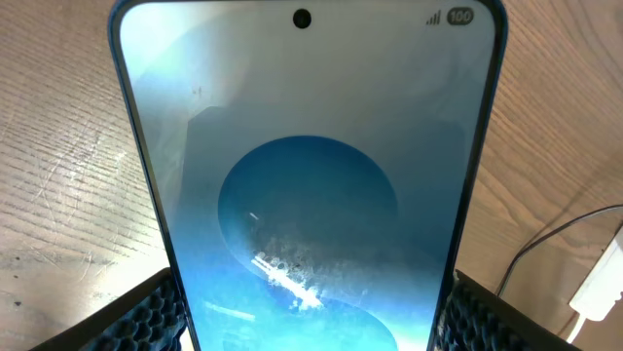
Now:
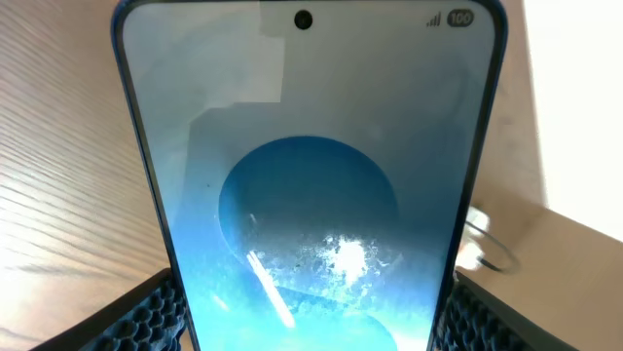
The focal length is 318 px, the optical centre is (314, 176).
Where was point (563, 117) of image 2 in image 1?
out of view
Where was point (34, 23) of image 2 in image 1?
hidden
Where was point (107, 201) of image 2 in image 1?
hidden
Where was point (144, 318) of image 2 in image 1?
on the gripper
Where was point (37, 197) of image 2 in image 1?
hidden
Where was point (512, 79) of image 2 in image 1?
out of view
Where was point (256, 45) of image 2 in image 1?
moved
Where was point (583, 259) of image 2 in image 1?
out of view
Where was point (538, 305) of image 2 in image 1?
out of view
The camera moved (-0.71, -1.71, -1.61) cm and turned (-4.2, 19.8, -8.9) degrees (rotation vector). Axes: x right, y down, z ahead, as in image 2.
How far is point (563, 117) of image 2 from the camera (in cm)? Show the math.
In image 1: out of view, so can't triangulate
Depth by eye ≈ 54.8 cm
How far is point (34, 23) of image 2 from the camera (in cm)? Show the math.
In image 1: hidden, so can't triangulate
Depth by eye ≈ 17.5 cm
